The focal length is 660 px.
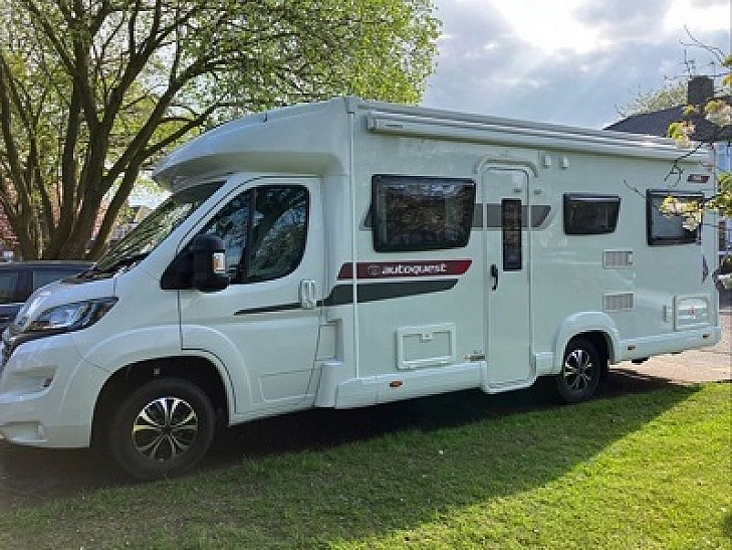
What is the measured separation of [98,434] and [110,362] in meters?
0.63

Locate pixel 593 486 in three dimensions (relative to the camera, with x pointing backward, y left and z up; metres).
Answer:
(-4.68, -1.61, -1.49)

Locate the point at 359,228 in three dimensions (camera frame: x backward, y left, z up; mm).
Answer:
(-5488, 50, 383)

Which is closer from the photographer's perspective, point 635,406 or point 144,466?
point 144,466

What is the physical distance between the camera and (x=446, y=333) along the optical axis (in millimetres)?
5930

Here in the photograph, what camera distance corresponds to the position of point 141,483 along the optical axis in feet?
15.3

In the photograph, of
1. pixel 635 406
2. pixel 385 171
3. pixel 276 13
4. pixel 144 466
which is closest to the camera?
pixel 144 466

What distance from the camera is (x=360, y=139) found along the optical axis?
554 cm

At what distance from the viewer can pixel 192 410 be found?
192 inches

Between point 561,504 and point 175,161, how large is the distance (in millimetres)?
4036

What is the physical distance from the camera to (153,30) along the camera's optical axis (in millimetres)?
14328

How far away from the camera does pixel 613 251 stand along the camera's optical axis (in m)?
7.17

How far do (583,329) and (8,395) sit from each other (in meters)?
5.27

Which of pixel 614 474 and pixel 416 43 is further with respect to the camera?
pixel 416 43

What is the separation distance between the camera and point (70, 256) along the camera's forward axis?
1508cm

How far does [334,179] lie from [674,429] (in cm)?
382

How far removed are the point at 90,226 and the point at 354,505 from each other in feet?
42.7

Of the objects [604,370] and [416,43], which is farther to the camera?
[416,43]

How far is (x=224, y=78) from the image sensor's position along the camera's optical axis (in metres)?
14.2

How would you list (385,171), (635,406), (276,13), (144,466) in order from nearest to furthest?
1. (144,466)
2. (385,171)
3. (635,406)
4. (276,13)

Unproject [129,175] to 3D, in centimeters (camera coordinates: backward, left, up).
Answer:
(-1612, 578, 242)

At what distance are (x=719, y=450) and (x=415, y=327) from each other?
269 cm

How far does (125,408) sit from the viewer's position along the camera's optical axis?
466 centimetres
